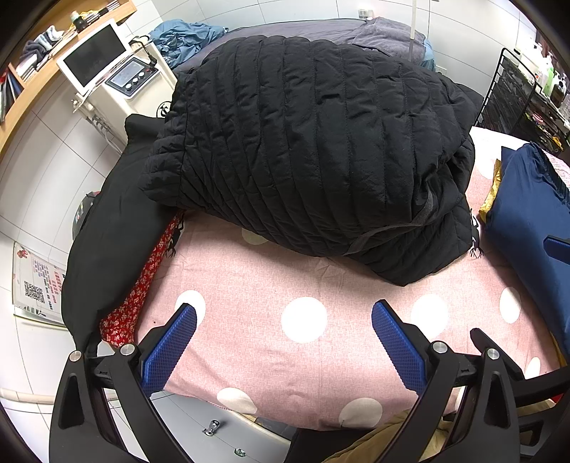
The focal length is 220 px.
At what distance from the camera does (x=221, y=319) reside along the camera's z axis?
25.2cm

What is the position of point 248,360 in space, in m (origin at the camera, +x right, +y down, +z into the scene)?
(-0.040, 0.139, 0.220)

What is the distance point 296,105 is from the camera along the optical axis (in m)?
0.12

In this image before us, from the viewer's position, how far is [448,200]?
4.33 inches

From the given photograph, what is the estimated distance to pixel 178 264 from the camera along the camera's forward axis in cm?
32.3

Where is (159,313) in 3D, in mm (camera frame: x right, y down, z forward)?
(-201, 120, 300)

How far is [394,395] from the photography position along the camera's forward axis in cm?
14.8

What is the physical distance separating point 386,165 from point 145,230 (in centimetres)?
34.8

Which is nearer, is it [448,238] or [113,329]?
[448,238]

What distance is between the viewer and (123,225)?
11.82 inches

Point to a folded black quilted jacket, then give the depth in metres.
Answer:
[313, 142], 0.120 metres

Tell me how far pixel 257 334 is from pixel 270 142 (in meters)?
0.20

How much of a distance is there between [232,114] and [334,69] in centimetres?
8.1

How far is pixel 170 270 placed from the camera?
324 mm

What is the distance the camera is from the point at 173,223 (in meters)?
0.34

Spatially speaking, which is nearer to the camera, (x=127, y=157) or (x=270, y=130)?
(x=270, y=130)

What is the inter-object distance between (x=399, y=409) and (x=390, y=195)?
0.20 m

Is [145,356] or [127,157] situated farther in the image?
[127,157]
